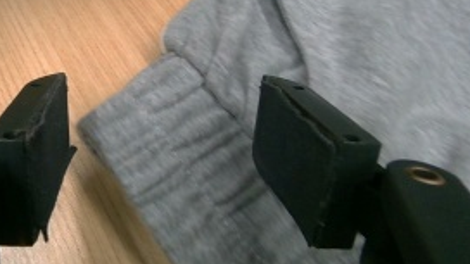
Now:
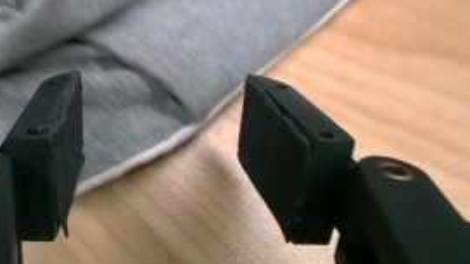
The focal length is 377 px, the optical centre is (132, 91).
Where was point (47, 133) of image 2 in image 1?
on the gripper
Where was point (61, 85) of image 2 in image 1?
on the gripper
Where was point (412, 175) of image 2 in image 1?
on the gripper
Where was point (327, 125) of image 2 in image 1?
on the gripper
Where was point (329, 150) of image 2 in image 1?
on the gripper
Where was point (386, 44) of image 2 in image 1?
out of view
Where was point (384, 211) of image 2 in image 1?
on the gripper
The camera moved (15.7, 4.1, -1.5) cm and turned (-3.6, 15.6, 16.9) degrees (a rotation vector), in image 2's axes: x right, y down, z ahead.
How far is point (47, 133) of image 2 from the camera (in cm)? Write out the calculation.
Match in image 1: it moves with the camera, so can't triangulate
Depth by eye ≈ 7.0 cm
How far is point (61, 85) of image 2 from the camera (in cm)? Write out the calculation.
Match in image 1: it moves with the camera, so can't triangulate
Depth by eye ≈ 9.1 cm
